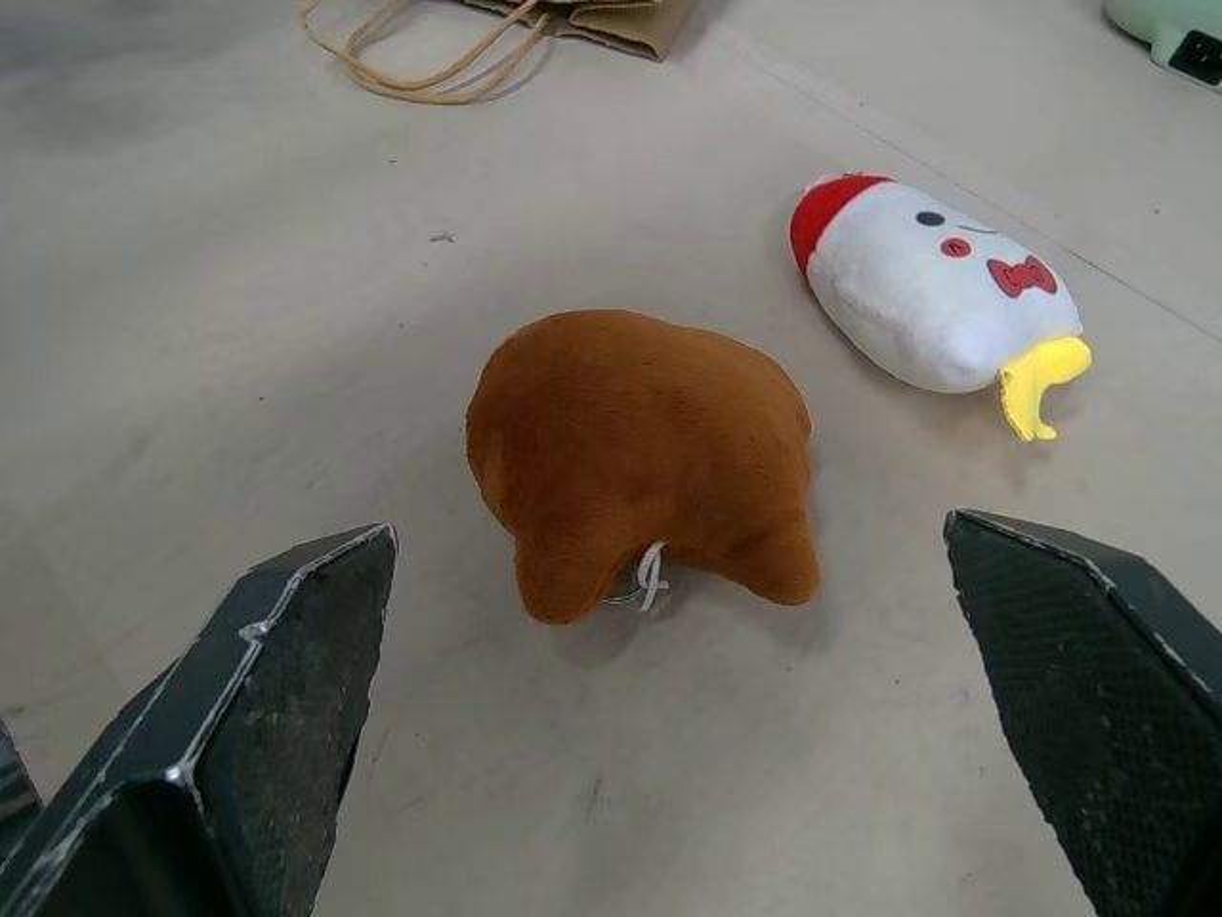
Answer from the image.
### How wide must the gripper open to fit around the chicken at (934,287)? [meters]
about 0.056 meters

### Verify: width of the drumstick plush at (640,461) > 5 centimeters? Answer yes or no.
yes

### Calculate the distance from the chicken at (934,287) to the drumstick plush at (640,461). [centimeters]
about 11.5 centimeters

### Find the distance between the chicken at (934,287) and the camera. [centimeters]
about 22.6 centimeters

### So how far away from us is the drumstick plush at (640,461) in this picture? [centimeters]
about 18.0 centimeters

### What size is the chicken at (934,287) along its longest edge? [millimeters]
about 108 millimeters

